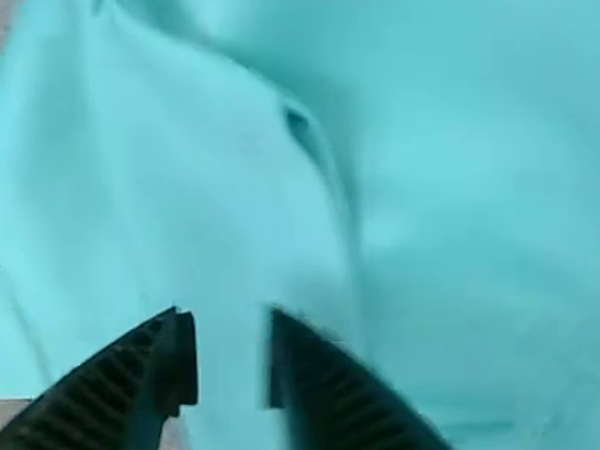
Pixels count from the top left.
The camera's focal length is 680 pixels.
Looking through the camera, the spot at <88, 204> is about 153 millimetres away.
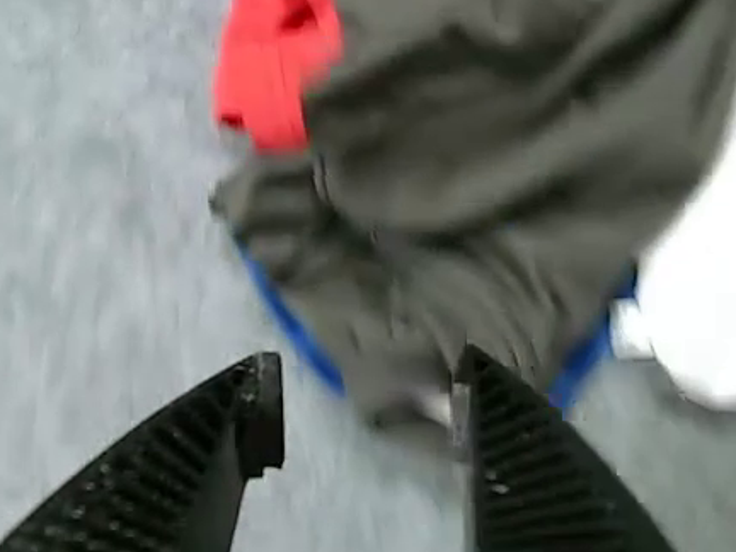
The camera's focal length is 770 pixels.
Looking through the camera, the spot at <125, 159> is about 303 millimetres away.
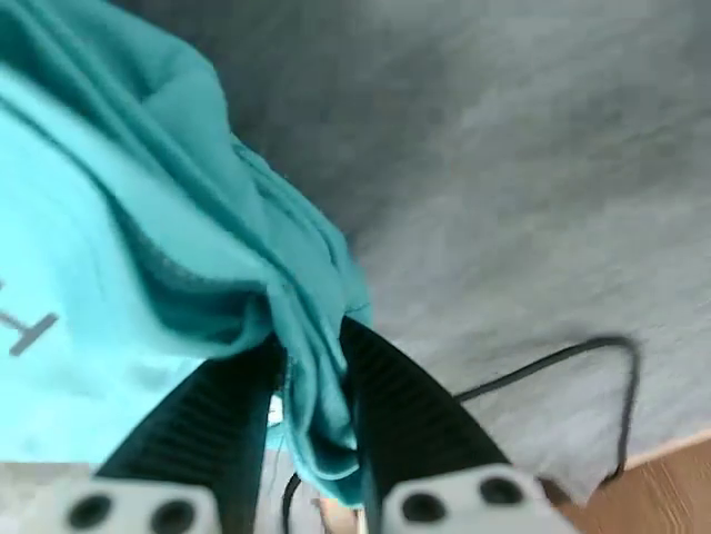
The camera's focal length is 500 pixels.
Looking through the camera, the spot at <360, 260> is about 151 millimetres away.
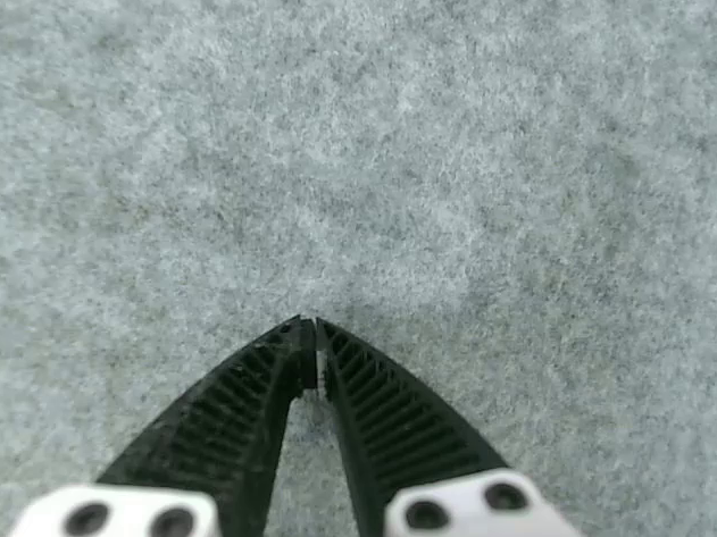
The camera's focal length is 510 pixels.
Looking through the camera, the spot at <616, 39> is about 149 millimetres away.
